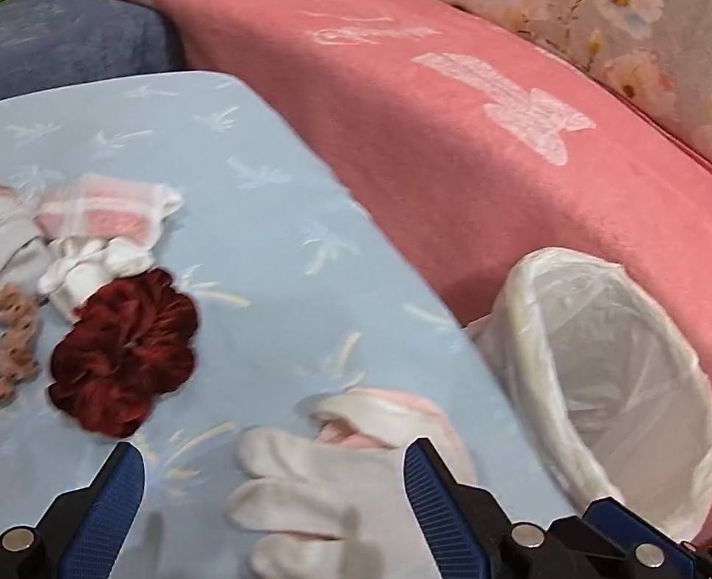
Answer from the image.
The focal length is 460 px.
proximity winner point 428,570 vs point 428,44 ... Point 428,570
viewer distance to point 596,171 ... 45.9 cm
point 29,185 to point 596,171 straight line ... 54.7 cm
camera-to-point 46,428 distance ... 16.2 cm
